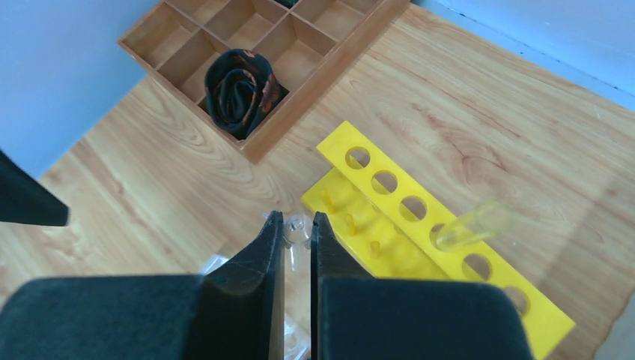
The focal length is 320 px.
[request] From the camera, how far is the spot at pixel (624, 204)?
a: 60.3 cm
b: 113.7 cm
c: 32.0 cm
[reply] c
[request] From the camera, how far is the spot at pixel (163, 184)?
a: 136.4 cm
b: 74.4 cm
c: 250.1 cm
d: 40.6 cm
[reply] d
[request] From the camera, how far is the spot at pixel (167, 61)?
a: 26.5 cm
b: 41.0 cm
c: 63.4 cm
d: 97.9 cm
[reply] b
